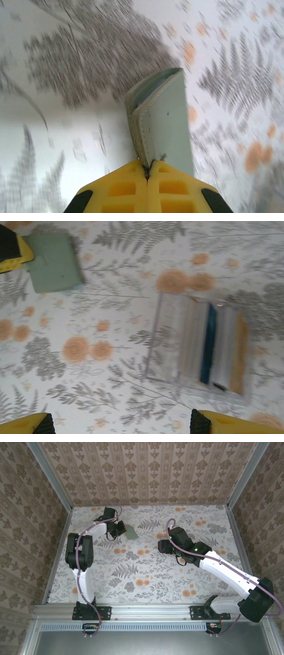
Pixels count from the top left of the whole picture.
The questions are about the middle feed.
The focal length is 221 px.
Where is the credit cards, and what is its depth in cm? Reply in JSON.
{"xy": [211, 346], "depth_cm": 22.5}
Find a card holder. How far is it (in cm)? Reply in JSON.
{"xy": [53, 262], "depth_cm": 34.8}
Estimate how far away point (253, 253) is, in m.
0.31
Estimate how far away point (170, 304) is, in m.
0.32
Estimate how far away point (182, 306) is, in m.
0.31
